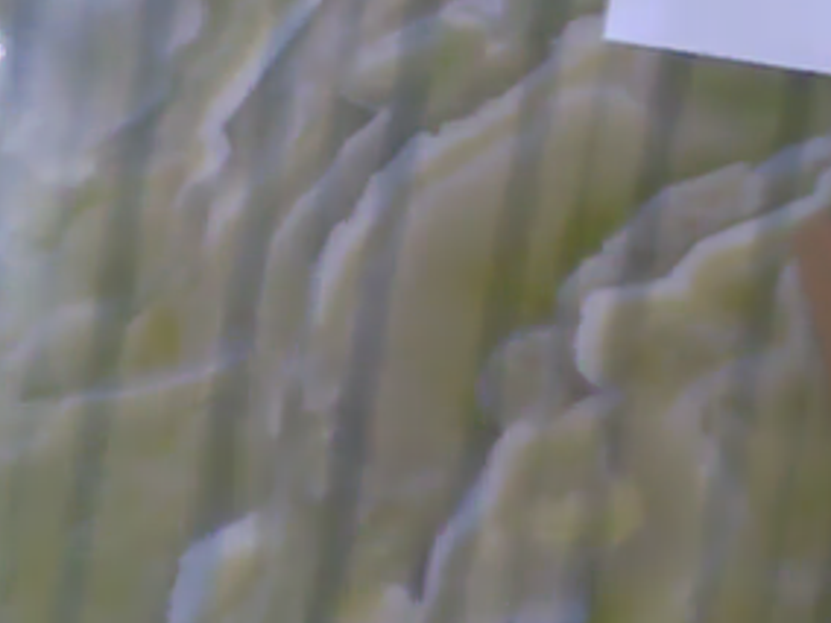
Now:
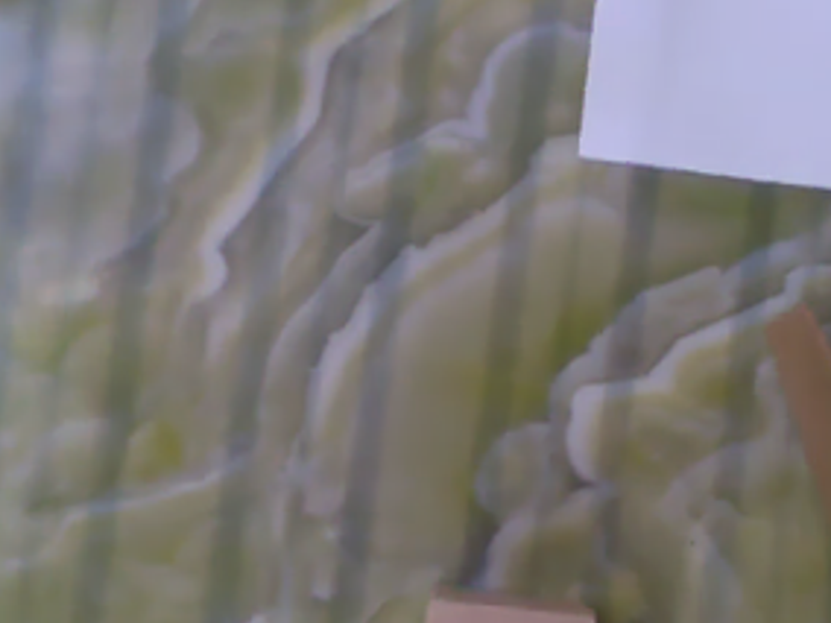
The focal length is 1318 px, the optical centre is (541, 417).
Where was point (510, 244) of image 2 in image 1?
[525, 133]
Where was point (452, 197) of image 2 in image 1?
[467, 85]
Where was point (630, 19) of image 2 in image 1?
out of view
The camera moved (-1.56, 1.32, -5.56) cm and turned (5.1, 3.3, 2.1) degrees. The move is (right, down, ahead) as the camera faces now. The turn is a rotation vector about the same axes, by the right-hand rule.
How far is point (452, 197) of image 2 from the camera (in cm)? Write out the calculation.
Same point in image 1: (467, 85)
Lens distortion: small
With the camera's turn undone = (467, 85) rotated by (-5.1, -3.3, -2.1) degrees = (383, 210)
Parallax in x = 383 - 452 = -69 px
Pixels from centre = 383 - 541 = -158 px
Depth = (focal length * move right - pixels from centre * move ahead) / parallax = (1318 * (-1.56) - (-158) * (-5.56)) / (-69) = (-2056.08 - 878.48) / (-69) = -2934.56 / (-69) = 42.5 cm
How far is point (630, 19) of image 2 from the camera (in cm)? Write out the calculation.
Same point in image 1: out of view, so can't triangulate
Estimated depth ~ 43.2 cm
